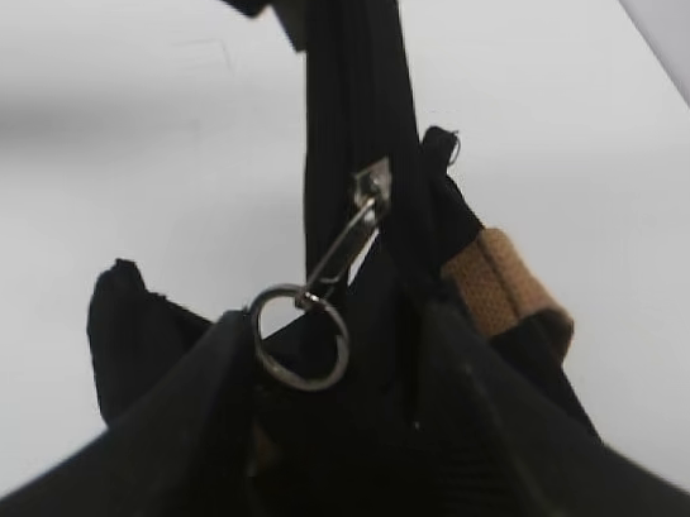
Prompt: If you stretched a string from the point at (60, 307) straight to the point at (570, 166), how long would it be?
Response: 33 cm

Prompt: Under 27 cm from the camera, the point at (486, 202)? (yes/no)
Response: no

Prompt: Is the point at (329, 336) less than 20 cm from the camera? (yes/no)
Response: yes

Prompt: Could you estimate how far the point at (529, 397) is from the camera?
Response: 9 cm

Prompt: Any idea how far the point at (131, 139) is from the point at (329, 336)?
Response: 33 cm

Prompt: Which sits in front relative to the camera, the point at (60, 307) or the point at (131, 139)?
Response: the point at (60, 307)

